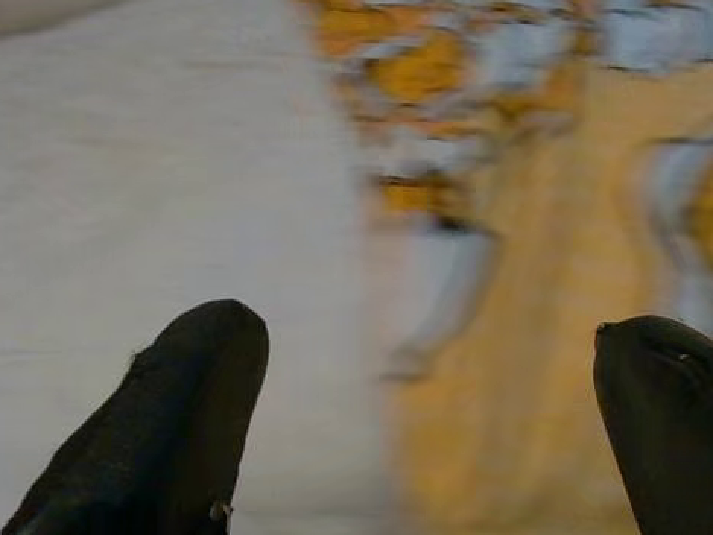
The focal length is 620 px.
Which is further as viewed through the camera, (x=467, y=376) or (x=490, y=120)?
(x=490, y=120)

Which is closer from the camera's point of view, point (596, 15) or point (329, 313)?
point (329, 313)

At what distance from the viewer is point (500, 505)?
0.305 metres

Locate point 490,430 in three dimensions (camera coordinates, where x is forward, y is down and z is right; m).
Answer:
(0.319, 0.086, 0.070)

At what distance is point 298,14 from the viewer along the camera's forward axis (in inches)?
34.59

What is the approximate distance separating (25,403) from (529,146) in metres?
0.391

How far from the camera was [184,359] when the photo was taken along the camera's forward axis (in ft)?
0.256

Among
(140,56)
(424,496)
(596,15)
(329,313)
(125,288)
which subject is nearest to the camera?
(424,496)

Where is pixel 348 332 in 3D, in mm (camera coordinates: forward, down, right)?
(383, 40, -4)

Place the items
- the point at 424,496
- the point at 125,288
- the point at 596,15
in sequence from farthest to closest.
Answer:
the point at 596,15 → the point at 125,288 → the point at 424,496

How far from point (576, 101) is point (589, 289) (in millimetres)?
200

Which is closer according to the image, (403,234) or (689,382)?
(689,382)

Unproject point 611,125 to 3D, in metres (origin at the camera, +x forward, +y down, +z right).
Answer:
(0.454, -0.105, 0.190)

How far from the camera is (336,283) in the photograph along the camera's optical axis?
41.8 cm

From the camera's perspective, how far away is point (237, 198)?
1.749 feet

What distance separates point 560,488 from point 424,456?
0.232ft

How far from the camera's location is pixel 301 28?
2.748 feet

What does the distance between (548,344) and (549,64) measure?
0.985ft

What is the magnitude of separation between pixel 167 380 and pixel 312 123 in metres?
0.551

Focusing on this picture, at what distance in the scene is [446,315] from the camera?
0.374 meters

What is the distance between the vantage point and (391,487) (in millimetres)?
330

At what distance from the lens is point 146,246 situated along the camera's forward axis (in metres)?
0.509

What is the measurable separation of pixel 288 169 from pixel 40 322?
0.755ft
